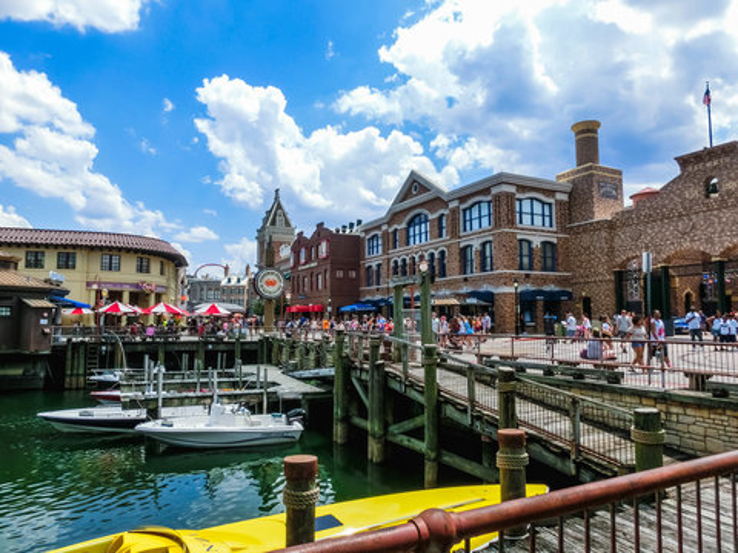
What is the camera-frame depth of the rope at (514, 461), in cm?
545.3
